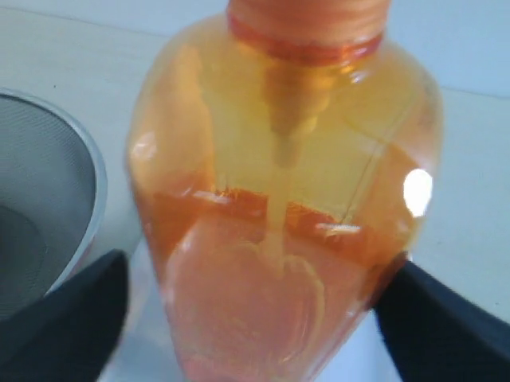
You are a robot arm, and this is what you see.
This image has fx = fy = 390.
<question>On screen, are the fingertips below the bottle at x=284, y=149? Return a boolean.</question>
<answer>True.</answer>
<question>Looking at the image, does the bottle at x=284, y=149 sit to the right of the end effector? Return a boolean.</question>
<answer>True</answer>
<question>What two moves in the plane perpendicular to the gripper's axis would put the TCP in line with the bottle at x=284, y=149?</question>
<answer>Go 3.3 centimetres right and 3.8 centimetres down.</answer>
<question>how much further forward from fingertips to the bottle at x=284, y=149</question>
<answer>That'd be 26.9 centimetres.</answer>
